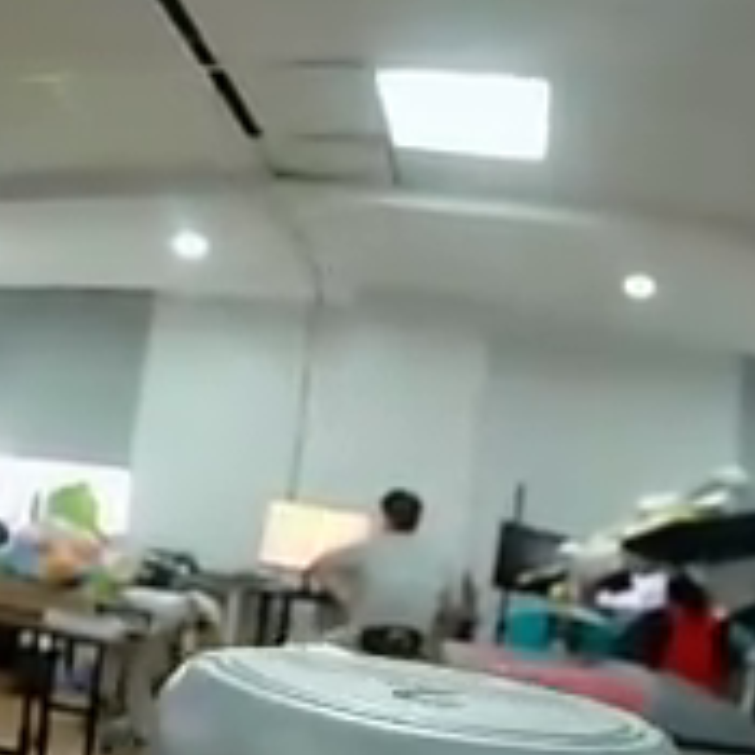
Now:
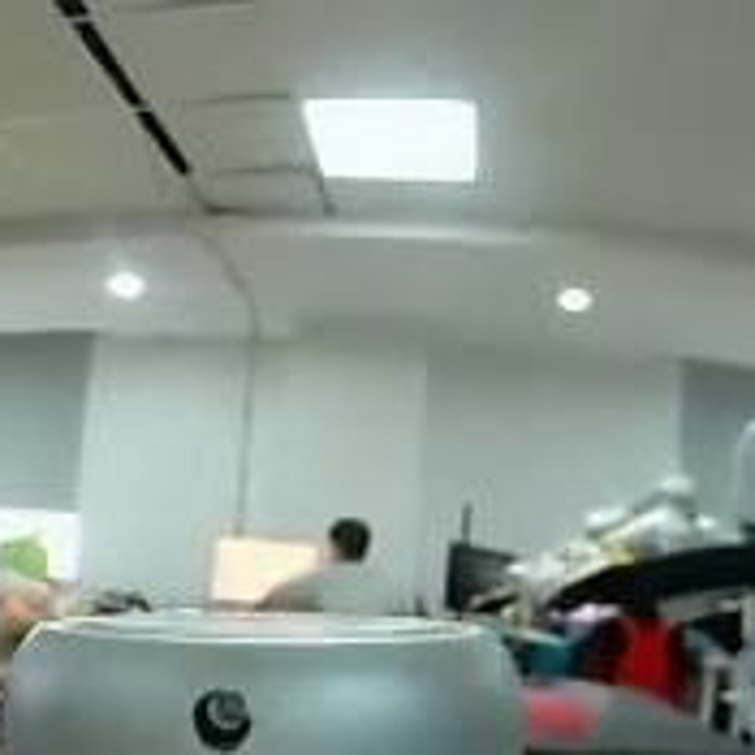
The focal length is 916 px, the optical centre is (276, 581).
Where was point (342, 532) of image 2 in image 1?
[394, 503]
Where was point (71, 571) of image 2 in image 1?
[121, 525]
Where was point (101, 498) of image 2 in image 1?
[154, 455]
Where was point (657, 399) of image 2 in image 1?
[715, 389]
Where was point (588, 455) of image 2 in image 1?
[644, 440]
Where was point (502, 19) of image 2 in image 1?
out of view
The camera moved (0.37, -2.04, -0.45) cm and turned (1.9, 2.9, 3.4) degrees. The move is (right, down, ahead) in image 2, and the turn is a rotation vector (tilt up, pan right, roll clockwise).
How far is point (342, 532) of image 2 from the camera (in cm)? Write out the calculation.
Match in image 1: (394, 503)
Lens distortion: small
Corrected for the turn = (394, 503) rotated by (-1.9, -2.9, -3.4) degrees = (343, 528)
Disparity in y = 528 - 532 = -4 px, too small to triangulate
Depth by eye ~ 394.7 cm
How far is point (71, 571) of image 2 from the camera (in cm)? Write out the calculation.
Match in image 1: (121, 525)
Lens distortion: small
Corrected for the turn = (121, 525) rotated by (-1.9, -2.9, -3.4) degrees = (71, 566)
Disparity in y = 566 - 571 = -5 px, too small to triangulate
Depth by eye ~ 533.6 cm
